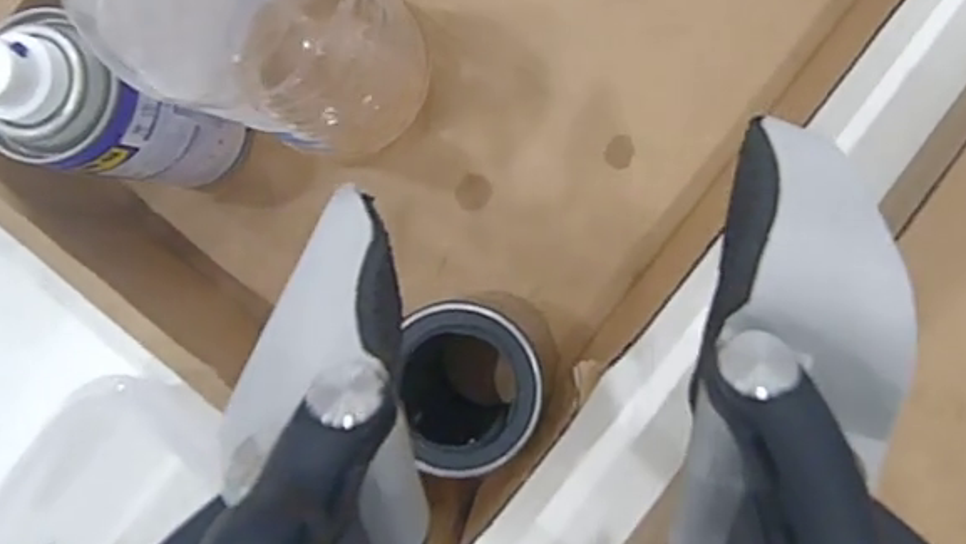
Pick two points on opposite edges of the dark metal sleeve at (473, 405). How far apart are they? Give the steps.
True span ≈ 5.1 cm
Endpoints: (473, 302), (473, 481)
Span in the image = 481 − 302 = 179 px
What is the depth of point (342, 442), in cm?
8.3
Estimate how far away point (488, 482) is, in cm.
25.5
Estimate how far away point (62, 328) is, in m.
0.308
